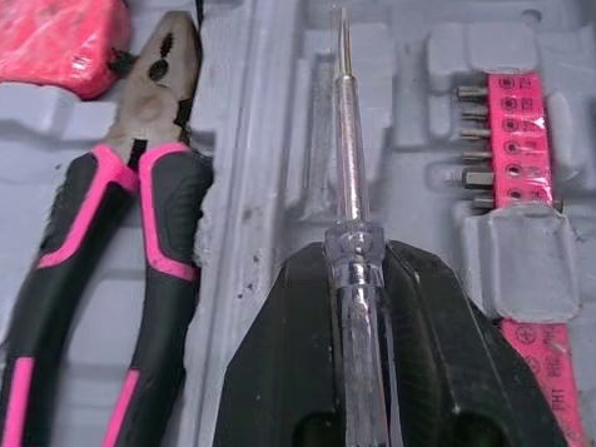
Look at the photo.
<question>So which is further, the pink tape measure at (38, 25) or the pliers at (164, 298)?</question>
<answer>pink tape measure</answer>
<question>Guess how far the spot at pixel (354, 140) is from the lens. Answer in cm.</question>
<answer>11.0</answer>
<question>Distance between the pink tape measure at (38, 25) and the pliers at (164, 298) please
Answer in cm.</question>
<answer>12.0</answer>
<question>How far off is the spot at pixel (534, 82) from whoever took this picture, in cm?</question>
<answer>15.0</answer>
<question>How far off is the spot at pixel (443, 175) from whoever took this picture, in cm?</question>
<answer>15.1</answer>
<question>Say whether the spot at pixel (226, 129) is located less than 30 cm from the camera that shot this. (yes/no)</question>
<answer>yes</answer>
